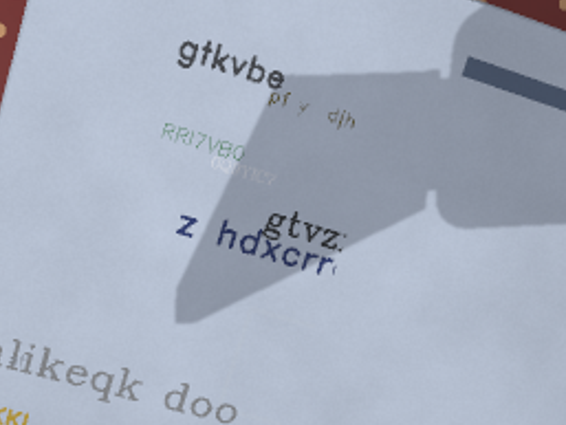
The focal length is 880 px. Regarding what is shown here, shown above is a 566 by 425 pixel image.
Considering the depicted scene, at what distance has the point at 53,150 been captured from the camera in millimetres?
204

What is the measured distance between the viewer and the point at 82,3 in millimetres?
200

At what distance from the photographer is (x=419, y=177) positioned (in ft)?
0.720

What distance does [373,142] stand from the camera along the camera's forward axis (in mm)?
216

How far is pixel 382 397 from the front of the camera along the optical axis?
0.228 meters

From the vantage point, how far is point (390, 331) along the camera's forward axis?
0.738 ft

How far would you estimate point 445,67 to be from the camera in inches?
8.51

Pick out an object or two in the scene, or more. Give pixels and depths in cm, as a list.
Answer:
- box [335, 349]: 22.3 cm

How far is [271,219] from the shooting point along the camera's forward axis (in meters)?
0.215
